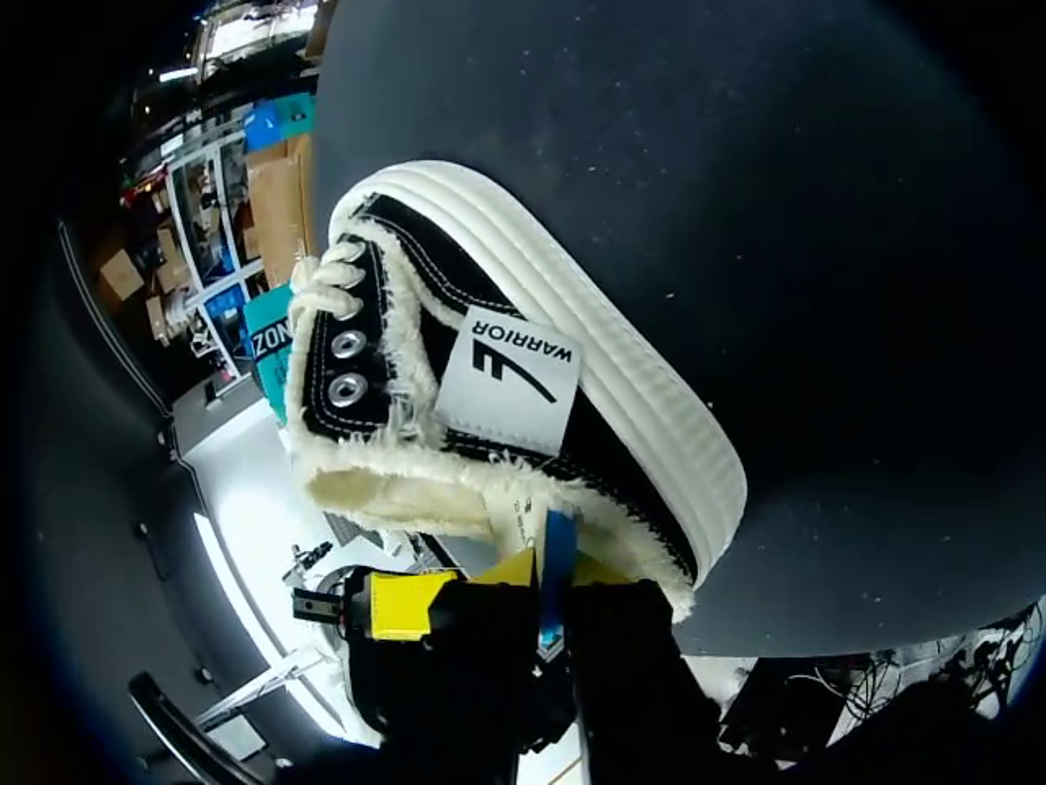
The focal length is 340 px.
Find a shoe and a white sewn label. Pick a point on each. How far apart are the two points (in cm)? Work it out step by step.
Shoe: at (540, 277), depth ≈ 10.5 cm
White sewn label: at (515, 378), depth ≈ 9.1 cm
Difference across the image ≈ 3.6 cm
Depth difference = 10.5 - 9.1 = 1.4 cm
Distance = √(difference across the image² + depth difference²) = √(3.6² + 1.4²) = 3.9 cm
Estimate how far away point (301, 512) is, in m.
2.795
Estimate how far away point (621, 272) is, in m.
0.106
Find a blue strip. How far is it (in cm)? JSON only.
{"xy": [556, 550], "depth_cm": 9.4}
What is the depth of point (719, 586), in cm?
14.1
